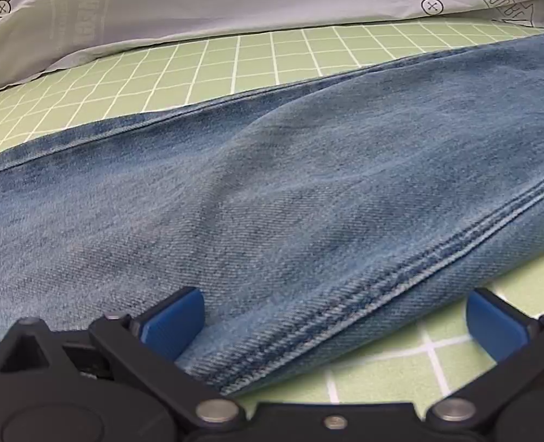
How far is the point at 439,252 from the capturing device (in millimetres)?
143

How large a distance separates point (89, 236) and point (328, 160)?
124mm

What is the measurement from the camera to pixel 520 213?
154 mm

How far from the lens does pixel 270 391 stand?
0.130 meters

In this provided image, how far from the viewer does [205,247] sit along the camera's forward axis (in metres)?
0.166

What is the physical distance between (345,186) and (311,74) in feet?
0.626

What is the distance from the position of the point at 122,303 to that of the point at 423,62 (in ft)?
0.913

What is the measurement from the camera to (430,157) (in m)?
0.188

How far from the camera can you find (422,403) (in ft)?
0.379

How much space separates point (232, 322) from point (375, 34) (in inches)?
15.42

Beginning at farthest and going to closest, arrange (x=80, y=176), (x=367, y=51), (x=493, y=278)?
(x=367, y=51)
(x=80, y=176)
(x=493, y=278)

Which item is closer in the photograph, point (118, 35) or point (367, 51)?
point (367, 51)

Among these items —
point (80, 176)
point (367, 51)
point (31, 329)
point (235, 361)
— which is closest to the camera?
point (31, 329)

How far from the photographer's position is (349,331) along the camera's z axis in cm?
13.0

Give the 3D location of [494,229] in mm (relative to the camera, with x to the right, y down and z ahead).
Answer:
(93, 5, 150)

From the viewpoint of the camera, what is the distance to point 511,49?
11.93 inches

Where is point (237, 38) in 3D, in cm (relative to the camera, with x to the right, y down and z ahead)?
(-4.7, -21.3, 44.3)

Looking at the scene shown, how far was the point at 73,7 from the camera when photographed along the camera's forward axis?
0.423m

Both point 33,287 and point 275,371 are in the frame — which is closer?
point 275,371

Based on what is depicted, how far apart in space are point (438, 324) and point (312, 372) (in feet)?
0.164

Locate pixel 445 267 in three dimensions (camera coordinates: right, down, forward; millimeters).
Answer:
(64, 18, 140)

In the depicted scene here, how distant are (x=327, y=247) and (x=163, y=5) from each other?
435 millimetres

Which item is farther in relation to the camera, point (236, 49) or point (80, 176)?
point (236, 49)
